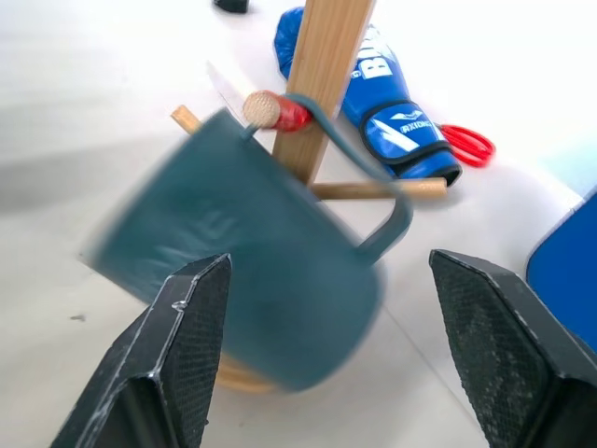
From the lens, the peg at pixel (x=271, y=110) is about 14.4 cm away.
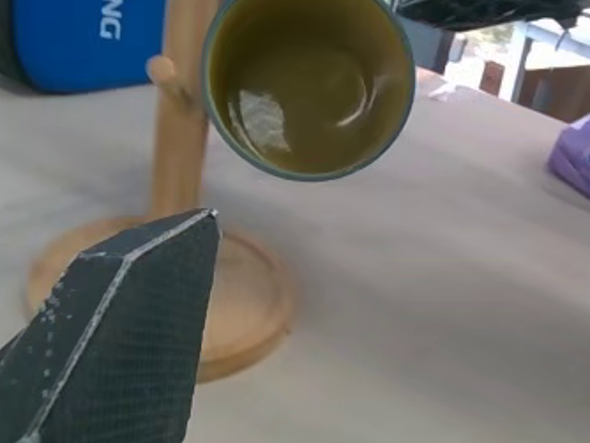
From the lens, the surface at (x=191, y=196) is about 30.9 cm away.
